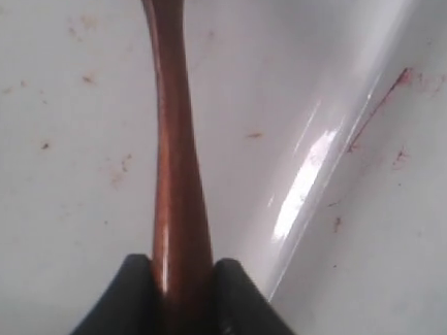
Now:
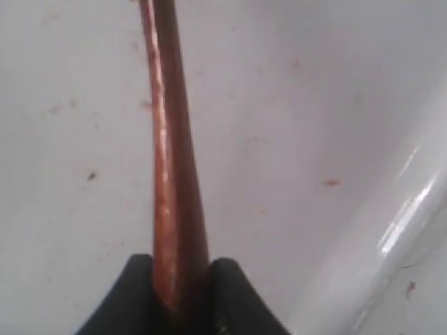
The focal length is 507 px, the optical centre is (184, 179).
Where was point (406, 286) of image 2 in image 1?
[332, 222]
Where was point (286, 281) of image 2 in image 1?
[226, 224]
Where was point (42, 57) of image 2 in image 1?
out of view
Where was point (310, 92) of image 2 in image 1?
[227, 58]
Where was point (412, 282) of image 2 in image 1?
[338, 218]
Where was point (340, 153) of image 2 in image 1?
[259, 108]
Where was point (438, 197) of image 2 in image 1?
[349, 140]
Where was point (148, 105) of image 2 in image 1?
[88, 80]
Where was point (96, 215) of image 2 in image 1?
[53, 178]
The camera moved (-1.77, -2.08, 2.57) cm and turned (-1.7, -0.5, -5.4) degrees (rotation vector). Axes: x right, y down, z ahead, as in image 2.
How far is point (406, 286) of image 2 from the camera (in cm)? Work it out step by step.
Same point in image 1: (332, 222)
Lens distortion: small
Without the rotation = (332, 222) rotated by (1.7, 0.5, 5.4) degrees = (332, 221)
Disparity in x = 332 - 406 = -74 px
Pixels from centre = 332 - 184 = 148 px
Depth = (focal length × move right - pixels from centre × move ahead) / disparity = (507 × (-1.77) - 148 × 2.57) / (-74) = (-897.39 - 380.36) / (-74) = -1277.75 / (-74) = 17.3 cm
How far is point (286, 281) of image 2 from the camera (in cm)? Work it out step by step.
Same point in image 1: (226, 224)
Lens distortion: small
Without the rotation = (226, 224) rotated by (1.7, 0.5, 5.4) degrees = (227, 213)
Disparity in y = 213 - 281 = -68 px
Pixels from centre = 213 - 179 = 34 px
Depth = (focal length × move down - pixels from centre × move ahead) / disparity = (507 × (-2.08) - 34 × 2.57) / (-68) = (-1054.56 - 87.38) / (-68) = -1141.94 / (-68) = 16.8 cm
